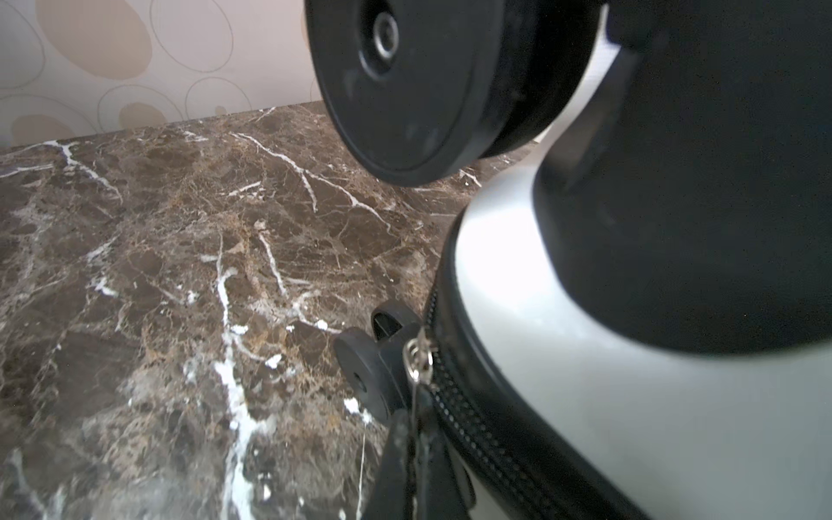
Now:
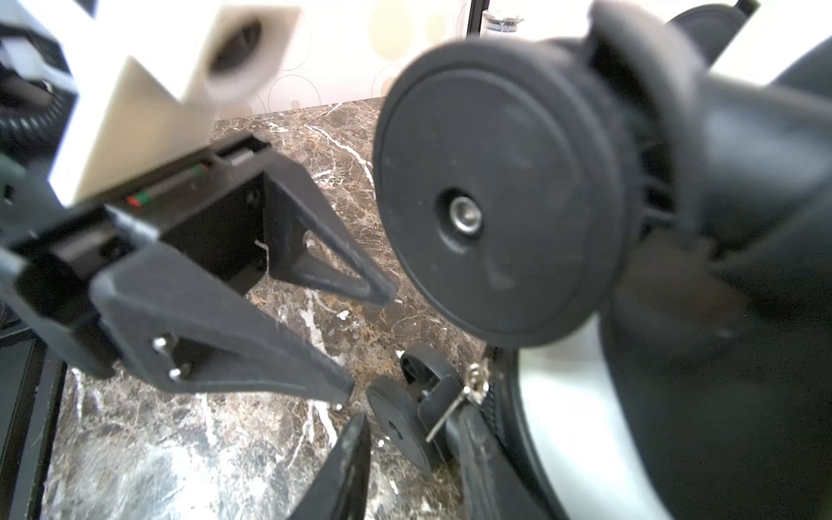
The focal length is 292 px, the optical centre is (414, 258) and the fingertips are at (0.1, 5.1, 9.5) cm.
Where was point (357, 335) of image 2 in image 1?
[292, 386]
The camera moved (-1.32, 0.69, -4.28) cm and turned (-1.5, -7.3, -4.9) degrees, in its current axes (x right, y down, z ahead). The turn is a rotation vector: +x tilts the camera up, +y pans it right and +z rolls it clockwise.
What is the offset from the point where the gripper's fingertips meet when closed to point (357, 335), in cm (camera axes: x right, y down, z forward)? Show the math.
Match in image 1: (292, 386)
Lens distortion: small
Corrected for the turn = (292, 386) rotated by (1.5, 7.3, 4.9) degrees = (325, 363)
Parallax in x = 325 - 357 = -32 px
Pixels from centre = 325 - 414 = -89 px
Depth = (focal length · move right - pixels from centre · move ahead) / parallax = (292 · (-1.32) - (-89) · (-4.28)) / (-32) = (-385.44 - 380.92) / (-32) = -766.36 / (-32) = 23.9 cm
Right of the camera ≈ -4.7 cm
Down from the camera ≈ 5.9 cm
Offset = (right, down, depth) - fingertips = (-4.7, 5.9, 23.9) - (0.1, 5.1, 9.5) = (-4.8, 0.8, 14.4) cm
Between the fingers? no
